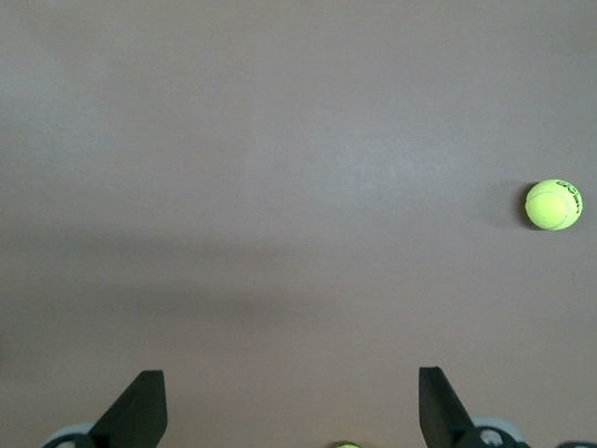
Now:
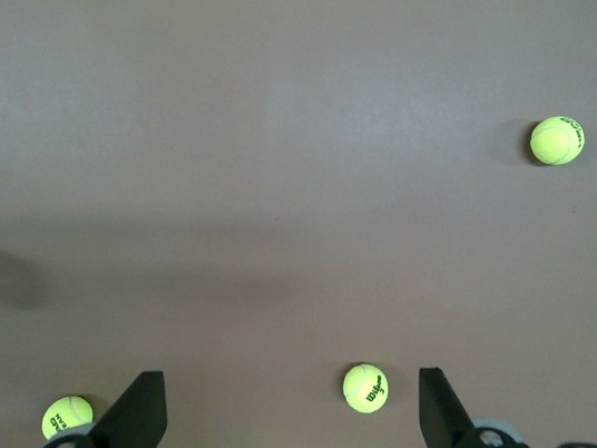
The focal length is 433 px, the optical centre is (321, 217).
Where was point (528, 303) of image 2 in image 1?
[526, 378]
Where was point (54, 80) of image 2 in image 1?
[18, 131]
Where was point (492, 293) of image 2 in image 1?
[487, 366]
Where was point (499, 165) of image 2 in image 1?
[493, 228]
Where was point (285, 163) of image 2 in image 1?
[264, 223]
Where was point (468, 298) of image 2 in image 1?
[461, 371]
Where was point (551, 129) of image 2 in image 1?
[548, 194]
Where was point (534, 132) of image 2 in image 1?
[529, 194]
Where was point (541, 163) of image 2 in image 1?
[537, 227]
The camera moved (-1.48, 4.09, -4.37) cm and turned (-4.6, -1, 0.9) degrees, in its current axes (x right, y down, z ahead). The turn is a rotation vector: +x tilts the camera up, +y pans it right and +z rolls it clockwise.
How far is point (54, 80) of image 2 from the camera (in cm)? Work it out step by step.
Same point in image 1: (18, 131)
Lens distortion: small
Corrected for the turn = (18, 131) rotated by (4.6, 1, -0.9) degrees = (22, 100)
Disparity in x = 22 − 54 = -32 px
Pixels from centre = 22 − 321 = -299 px
Depth = (focal length × move right − pixels from centre × move ahead) / disparity = (433 × (-1.48) − (-299) × (-4.37)) / (-32) = (-640.84 − 1306.63) / (-32) = -1947.47 / (-32) = 60.9 cm
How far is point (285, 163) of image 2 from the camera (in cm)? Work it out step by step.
Same point in image 1: (264, 223)
Lens distortion: small
Corrected for the turn = (264, 223) rotated by (4.6, 1, -0.9) degrees = (271, 189)
Disparity in y = 189 − 163 = 26 px
Pixels from centre = 189 − 217 = -28 px
Depth = (focal length × move down − pixels from centre × move ahead) / disparity = (433 × 4.09 − (-28) × (-4.37)) / 26 = (1770.97 − 122.36) / 26 = 1648.61 / 26 = 63.4 cm
